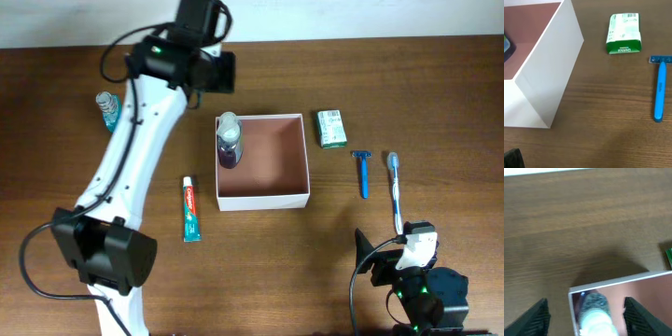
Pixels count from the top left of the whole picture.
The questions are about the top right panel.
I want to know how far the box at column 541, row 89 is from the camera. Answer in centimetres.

25.3 cm

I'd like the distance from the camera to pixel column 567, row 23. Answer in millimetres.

323 mm

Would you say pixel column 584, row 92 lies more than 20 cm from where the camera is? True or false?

true

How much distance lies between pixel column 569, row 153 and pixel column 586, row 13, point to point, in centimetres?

32.8 cm

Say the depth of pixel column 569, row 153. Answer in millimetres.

244 mm

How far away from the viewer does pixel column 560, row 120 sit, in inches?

11.0 in

